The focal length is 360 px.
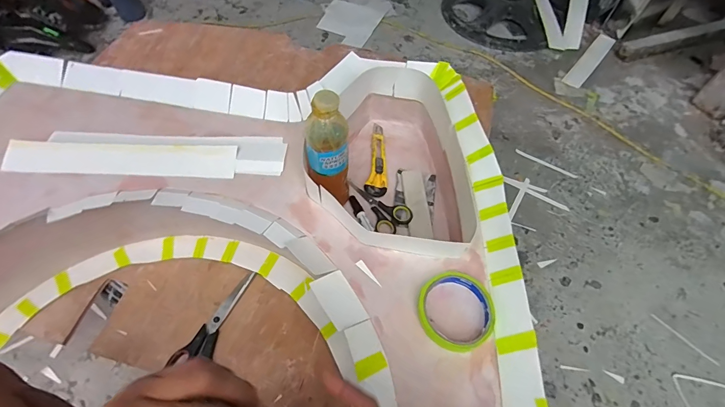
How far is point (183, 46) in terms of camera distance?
3.070 feet

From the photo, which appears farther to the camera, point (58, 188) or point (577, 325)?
point (577, 325)

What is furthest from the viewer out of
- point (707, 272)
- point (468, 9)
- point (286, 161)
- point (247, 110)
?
point (468, 9)

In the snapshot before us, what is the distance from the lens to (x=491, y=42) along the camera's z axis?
135.6 centimetres

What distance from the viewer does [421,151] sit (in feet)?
2.249

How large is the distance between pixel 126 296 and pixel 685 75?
1835mm

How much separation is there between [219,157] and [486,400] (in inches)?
19.04

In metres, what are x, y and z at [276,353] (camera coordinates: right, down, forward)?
(-0.127, 0.224, 0.542)

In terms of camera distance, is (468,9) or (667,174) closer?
(667,174)

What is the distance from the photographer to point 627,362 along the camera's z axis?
773 mm

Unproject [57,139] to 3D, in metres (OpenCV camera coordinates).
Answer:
(-0.480, -0.101, 0.574)

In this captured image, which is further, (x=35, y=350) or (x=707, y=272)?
(x=707, y=272)

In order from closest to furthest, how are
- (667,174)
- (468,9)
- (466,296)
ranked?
1. (466,296)
2. (667,174)
3. (468,9)

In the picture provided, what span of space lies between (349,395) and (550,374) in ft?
2.127

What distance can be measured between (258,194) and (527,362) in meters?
0.410

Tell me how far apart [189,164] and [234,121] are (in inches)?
4.52

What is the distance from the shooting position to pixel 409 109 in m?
0.712

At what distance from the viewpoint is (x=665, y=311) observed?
0.840 m

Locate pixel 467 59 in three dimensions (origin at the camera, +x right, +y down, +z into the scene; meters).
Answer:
(0.375, -0.513, 1.296)

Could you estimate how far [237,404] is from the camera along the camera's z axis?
21.8 cm

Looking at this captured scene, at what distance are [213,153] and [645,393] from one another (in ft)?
3.109

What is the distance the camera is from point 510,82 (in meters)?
1.269

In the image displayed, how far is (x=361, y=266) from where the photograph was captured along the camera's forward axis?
0.478m
